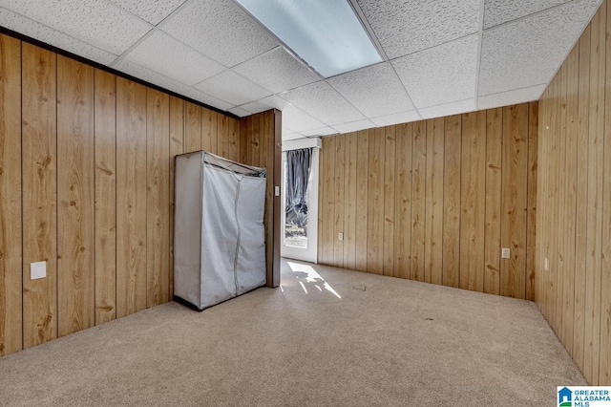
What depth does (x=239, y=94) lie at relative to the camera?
9.07 ft

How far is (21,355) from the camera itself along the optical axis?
1.76 metres

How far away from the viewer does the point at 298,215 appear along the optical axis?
487cm

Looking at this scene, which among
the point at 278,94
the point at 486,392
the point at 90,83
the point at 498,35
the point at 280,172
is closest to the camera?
the point at 486,392

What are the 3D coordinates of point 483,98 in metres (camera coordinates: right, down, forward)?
(1.91, -1.12, 2.79)

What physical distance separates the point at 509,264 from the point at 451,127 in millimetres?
1775

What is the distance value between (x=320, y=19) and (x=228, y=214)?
6.42ft

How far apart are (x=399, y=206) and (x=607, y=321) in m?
2.45

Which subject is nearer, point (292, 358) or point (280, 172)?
point (292, 358)

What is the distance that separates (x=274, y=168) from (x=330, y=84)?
3.99 feet

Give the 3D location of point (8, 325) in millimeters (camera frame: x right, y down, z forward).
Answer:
(-2040, 835, 1782)

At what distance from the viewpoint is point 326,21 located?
1672 mm

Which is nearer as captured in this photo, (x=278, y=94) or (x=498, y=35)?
(x=498, y=35)

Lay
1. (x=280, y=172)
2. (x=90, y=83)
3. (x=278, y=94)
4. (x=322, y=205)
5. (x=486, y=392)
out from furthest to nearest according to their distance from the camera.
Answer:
1. (x=322, y=205)
2. (x=280, y=172)
3. (x=278, y=94)
4. (x=90, y=83)
5. (x=486, y=392)

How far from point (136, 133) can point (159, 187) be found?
21.9 inches

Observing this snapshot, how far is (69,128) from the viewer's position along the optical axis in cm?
205

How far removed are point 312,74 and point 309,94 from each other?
40 cm

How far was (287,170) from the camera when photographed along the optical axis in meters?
4.92

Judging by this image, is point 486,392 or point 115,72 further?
point 115,72

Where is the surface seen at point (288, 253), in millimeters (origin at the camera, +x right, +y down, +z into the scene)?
(-317, 951, 4930)

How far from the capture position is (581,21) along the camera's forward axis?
161cm

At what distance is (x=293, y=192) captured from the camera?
16.0 feet

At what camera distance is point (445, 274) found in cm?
337
